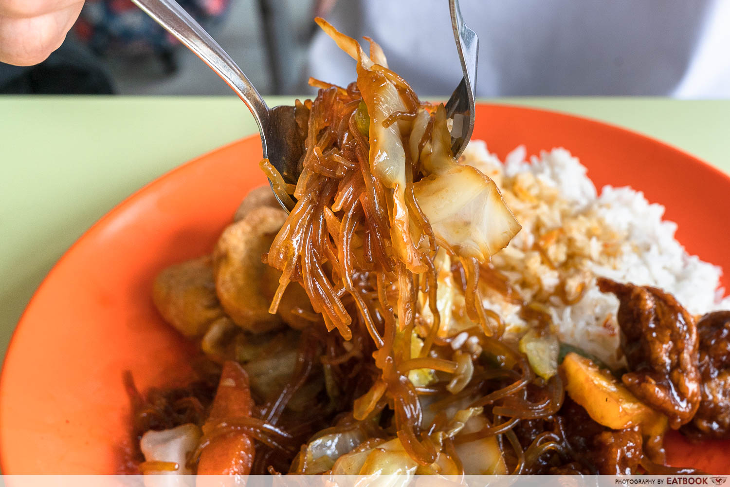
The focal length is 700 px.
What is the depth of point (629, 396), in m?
0.225
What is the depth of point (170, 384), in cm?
26.4
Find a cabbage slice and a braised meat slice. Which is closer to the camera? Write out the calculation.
Cabbage slice: pixel (384, 139), depth ≈ 18.2 cm
Braised meat slice: pixel (658, 349), depth ≈ 22.6 cm
Depths: 18.2 < 22.6
Closer to the camera: cabbage slice
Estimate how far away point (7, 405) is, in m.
0.214
